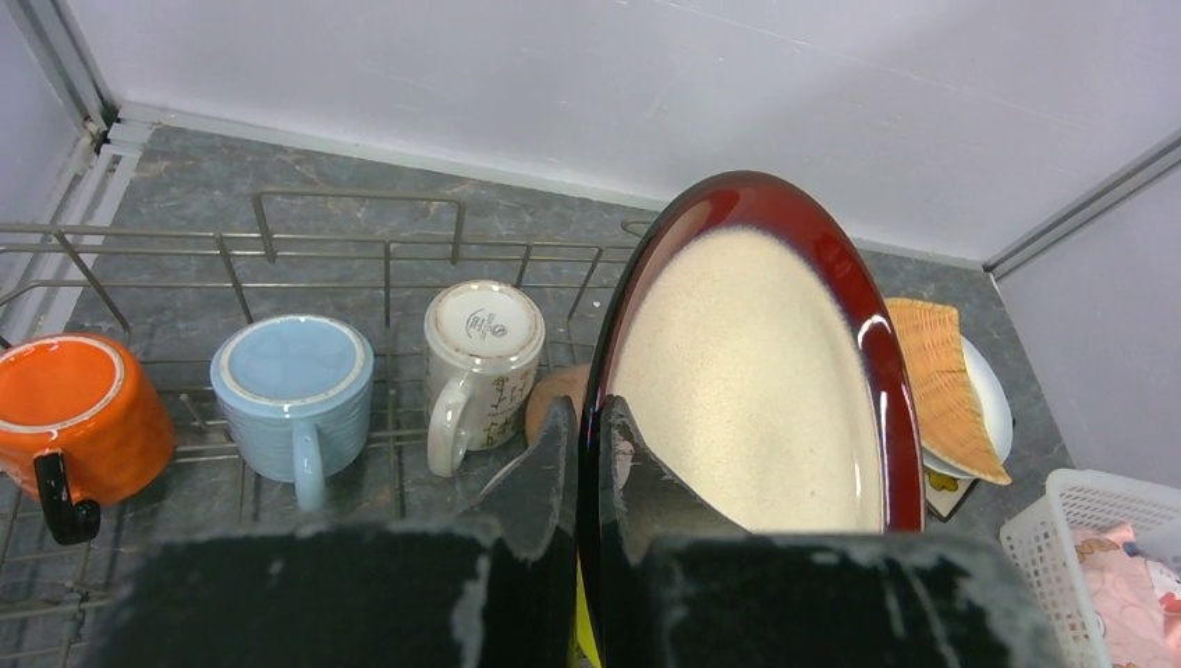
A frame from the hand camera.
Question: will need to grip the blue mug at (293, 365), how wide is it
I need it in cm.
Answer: Probably around 11.8 cm.

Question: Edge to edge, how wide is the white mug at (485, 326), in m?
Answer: Best guess: 0.078 m.

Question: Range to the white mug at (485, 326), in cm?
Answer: I'd estimate 43.4 cm.

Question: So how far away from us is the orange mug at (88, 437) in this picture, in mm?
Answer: Its depth is about 351 mm.

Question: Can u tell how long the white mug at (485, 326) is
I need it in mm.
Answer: About 137 mm.

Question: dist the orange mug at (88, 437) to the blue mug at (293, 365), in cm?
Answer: 11.6 cm or so.

